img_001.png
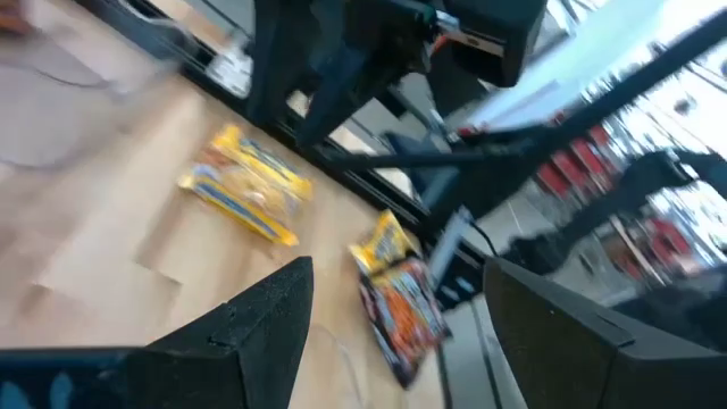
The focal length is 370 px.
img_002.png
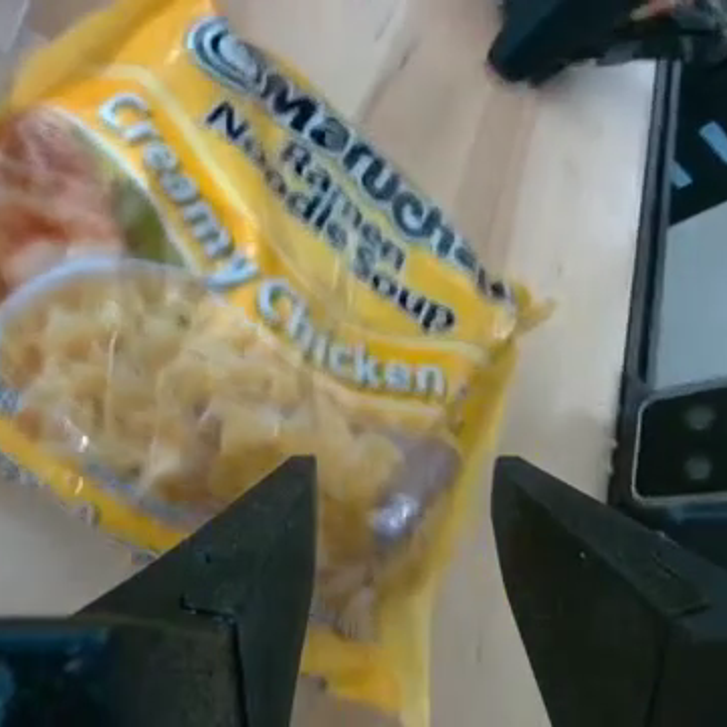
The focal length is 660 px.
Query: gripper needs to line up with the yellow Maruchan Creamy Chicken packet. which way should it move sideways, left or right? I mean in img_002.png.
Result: Left.
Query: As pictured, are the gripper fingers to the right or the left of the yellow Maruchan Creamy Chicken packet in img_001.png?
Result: Right.
